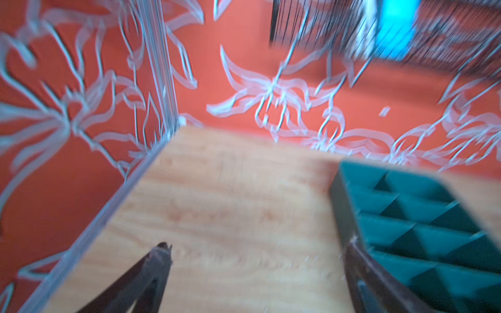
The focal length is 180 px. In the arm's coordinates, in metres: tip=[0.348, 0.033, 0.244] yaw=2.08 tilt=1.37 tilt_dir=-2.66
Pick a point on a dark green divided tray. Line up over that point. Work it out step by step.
Dark green divided tray: at (341, 206)
Going straight down, the gripper lands: below the picture
Gap right in the picture: about 0.203 m
Gap up in the picture: about 0.168 m
Picture right, in the arm's axes = (cos(yaw), sin(yaw)) = (cos(2.08), sin(2.08)) = (-0.487, 0.873)
Picture up, in the arm's axes = (-sin(yaw), cos(yaw)) = (-0.873, -0.487)
Move = gap right * picture right + gap up * picture up = 0.203 * (-0.487, 0.873) + 0.168 * (-0.873, -0.487) = (-0.246, 0.095) m
New position = tip + move = (0.348, 0.033) + (-0.246, 0.095) = (0.102, 0.128) m
Distance to move = sqrt((-0.246)^2 + 0.095^2) = 0.264 m
Already lined up (within 0.02 m)? 0.264 >= 0.02, so no
